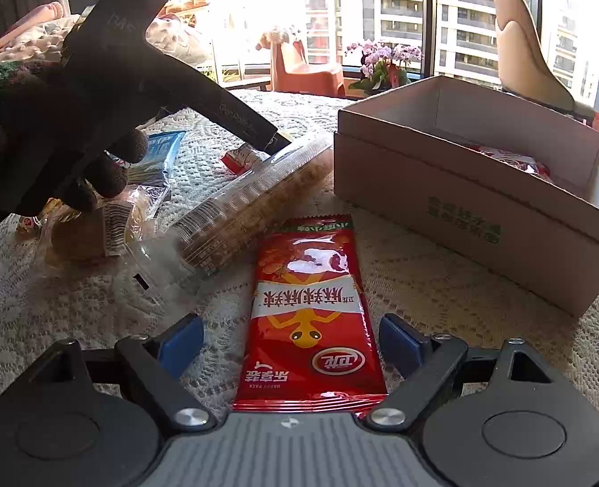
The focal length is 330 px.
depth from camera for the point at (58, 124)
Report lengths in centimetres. About 13.5 centimetres.
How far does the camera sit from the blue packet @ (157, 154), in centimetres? About 29.4 centimetres.
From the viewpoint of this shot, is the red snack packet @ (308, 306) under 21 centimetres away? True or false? True.
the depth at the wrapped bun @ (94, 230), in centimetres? About 18.7 centimetres.
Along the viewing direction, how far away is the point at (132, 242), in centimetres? About 20.2 centimetres.
